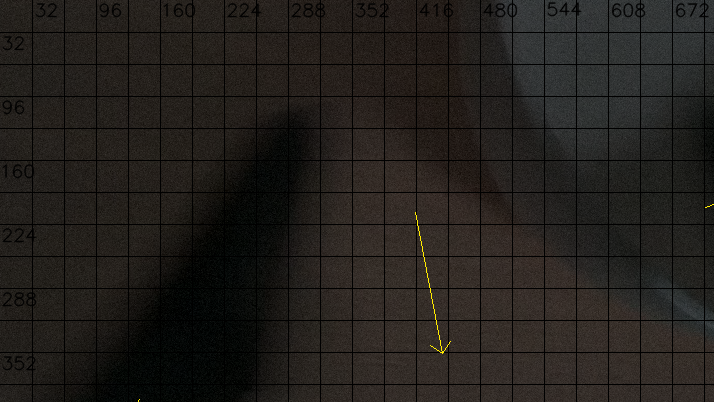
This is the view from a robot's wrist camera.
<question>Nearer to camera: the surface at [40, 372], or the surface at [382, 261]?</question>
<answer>the surface at [40, 372]</answer>
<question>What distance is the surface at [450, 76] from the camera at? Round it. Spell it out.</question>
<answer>twenty-one centimetres</answer>
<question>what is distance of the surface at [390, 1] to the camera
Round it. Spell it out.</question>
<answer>twenty-one centimetres</answer>
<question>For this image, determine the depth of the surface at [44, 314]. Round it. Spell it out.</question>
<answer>seventeen centimetres</answer>
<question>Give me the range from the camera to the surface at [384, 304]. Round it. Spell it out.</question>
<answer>nineteen centimetres</answer>
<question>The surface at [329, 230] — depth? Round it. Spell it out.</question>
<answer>nineteen centimetres</answer>
